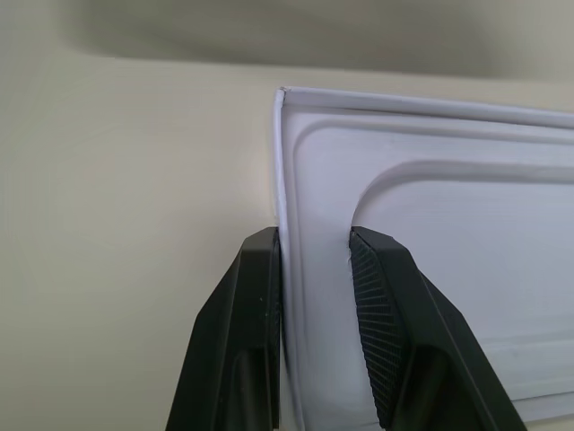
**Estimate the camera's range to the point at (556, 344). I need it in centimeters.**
It's about 10.5 cm away.

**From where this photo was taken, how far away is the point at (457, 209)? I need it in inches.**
It's 4.5 in away.

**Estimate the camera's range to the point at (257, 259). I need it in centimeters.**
7.4 cm.

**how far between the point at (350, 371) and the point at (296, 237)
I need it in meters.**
roughly 0.036 m

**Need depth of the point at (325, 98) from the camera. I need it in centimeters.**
Somewhere near 10.2 cm.

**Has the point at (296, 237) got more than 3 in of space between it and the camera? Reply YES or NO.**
YES

